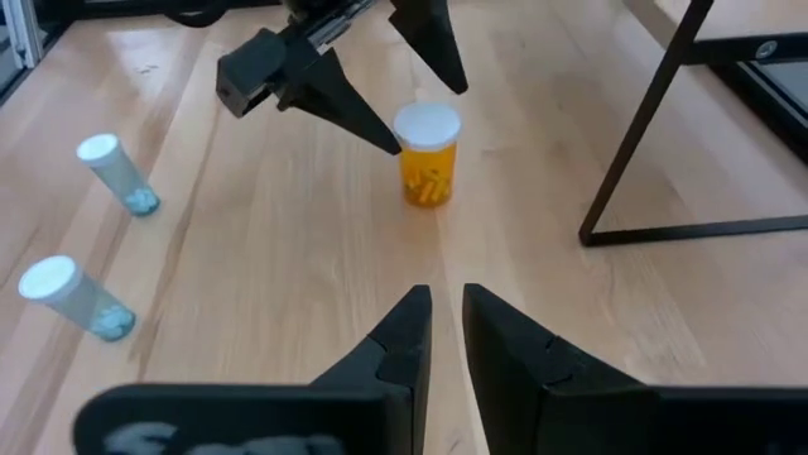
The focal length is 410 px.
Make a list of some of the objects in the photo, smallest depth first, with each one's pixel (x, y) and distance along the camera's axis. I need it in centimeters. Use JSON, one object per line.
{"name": "black metal frame", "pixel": [683, 49], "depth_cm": 17.3}
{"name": "clear pill bottle", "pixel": [56, 282], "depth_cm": 21.0}
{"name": "orange pill bottle", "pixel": [428, 133], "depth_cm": 26.5}
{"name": "clear pill bottle", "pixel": [105, 154], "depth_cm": 27.0}
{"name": "black metal frame", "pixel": [773, 103], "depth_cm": 35.7}
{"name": "black metal frame", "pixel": [6, 90], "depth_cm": 42.9}

